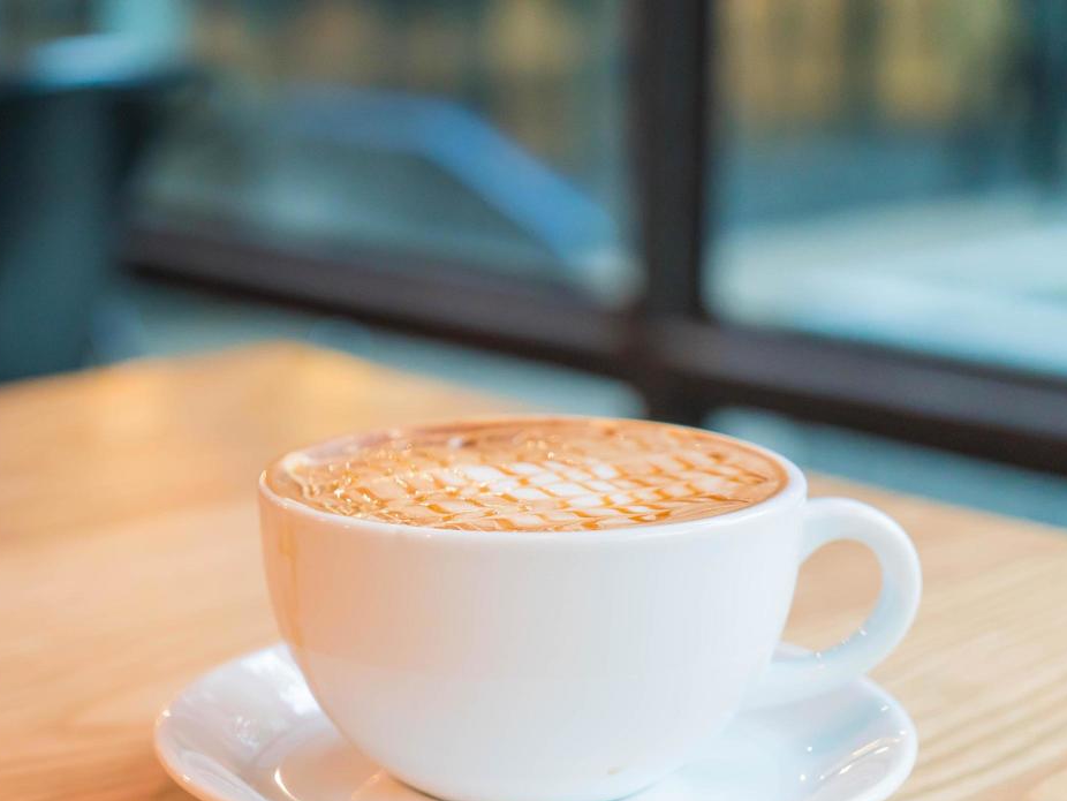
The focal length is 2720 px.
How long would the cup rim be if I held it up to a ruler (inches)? Estimated 4.3 inches.
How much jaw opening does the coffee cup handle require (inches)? It measures about 1.1 inches.
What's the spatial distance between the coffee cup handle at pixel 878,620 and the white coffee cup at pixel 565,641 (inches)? About 3.4 inches.
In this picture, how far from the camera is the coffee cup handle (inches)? 22.7 inches or so.
